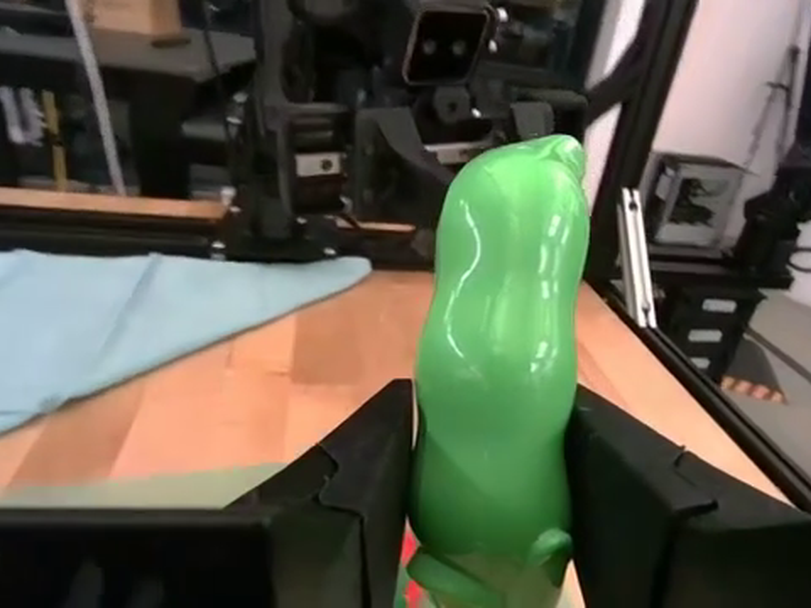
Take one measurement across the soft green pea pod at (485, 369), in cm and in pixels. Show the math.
Actual span: about 2.5 cm
Endpoints: (417, 366), (577, 375)
Apparent span = sqrt((577 - 417)^2 + (375 - 366)^2) = 160 px
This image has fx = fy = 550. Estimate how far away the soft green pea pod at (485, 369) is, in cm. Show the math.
Distance from the camera = focal length * actual span / apparent span = 550 * 2.5 / 160 = 8.6 cm
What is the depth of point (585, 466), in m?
0.082
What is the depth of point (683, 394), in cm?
45.8
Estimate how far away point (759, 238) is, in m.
0.679
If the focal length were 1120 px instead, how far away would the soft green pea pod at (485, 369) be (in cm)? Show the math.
Distance from the camera = focal length * actual span / apparent span = 1120 * 2.5 / 160 = 17.5 cm
